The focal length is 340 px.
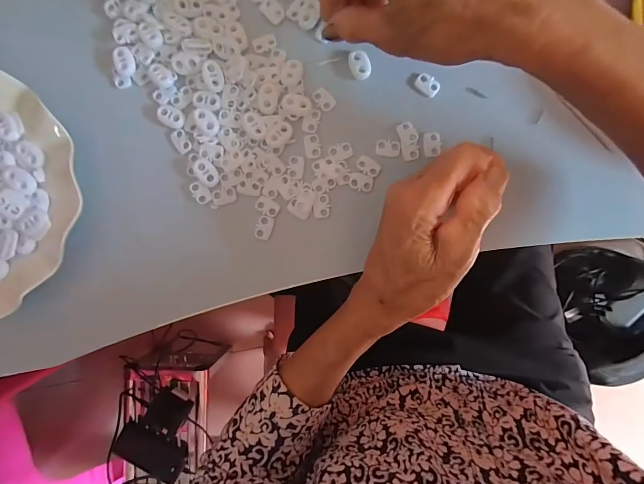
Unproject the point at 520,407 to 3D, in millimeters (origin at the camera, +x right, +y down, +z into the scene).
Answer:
(188, 158, 330)

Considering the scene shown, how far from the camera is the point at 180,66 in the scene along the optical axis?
0.833 ft

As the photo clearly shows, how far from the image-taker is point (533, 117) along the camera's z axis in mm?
265

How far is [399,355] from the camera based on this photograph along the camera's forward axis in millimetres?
504

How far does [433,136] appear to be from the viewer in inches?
10.41

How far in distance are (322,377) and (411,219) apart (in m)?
0.134

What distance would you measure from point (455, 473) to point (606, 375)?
57.1 cm

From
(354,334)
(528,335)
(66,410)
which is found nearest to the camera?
(354,334)

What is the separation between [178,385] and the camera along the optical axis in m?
0.772

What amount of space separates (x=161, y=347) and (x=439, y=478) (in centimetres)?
94.8

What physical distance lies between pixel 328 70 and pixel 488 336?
400 mm

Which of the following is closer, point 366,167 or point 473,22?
point 473,22

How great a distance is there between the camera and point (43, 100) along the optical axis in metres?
0.233

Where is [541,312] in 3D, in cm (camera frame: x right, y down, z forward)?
(29.1, 9.5, 46.7)

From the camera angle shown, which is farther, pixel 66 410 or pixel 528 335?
pixel 66 410

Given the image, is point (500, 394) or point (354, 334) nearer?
point (354, 334)

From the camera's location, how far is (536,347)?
44.6cm

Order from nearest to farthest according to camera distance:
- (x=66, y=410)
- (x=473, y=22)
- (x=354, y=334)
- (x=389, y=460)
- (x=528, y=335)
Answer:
(x=473, y=22) < (x=354, y=334) < (x=389, y=460) < (x=528, y=335) < (x=66, y=410)

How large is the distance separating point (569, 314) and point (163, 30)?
72.5 cm

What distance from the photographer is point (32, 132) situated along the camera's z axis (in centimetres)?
24.1

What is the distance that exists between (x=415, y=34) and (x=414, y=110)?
0.256 feet

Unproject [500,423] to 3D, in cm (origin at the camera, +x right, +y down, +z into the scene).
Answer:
(16.1, 16.5, 31.4)

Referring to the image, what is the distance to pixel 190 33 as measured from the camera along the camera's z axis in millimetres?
259
